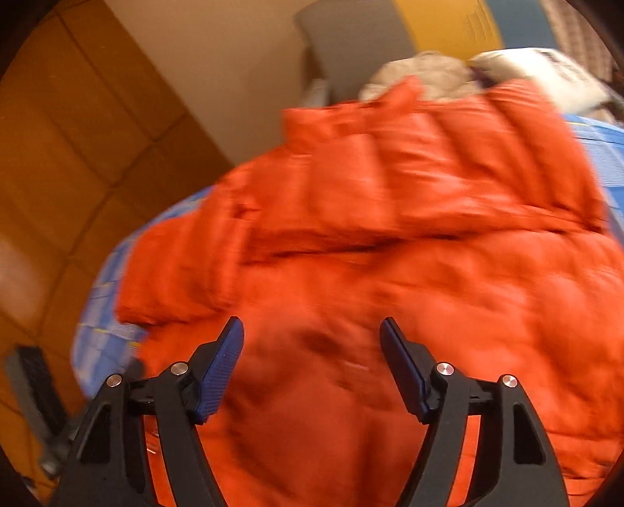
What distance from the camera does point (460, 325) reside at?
113 mm

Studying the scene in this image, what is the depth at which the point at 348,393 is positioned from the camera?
120mm

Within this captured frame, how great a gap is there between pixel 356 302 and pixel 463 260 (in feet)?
0.254

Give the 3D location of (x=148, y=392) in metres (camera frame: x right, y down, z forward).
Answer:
(-0.059, 0.049, 0.062)

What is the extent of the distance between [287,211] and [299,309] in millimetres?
86

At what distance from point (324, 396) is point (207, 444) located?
10.0 cm

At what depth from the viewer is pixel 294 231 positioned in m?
0.193

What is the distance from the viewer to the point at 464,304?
120 mm

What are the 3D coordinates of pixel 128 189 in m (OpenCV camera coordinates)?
(-0.886, -0.320, 0.900)

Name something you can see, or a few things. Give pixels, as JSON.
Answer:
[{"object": "white pillow", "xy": [547, 73]}]

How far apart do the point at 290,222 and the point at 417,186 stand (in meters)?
0.104

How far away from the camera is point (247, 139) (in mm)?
1418

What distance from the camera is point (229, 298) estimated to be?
191 millimetres

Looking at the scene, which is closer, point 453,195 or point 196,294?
point 453,195

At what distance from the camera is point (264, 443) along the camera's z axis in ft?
0.356

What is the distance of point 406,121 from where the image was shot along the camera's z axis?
0.200 m

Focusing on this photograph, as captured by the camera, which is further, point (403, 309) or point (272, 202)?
point (272, 202)

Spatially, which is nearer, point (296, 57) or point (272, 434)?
point (272, 434)
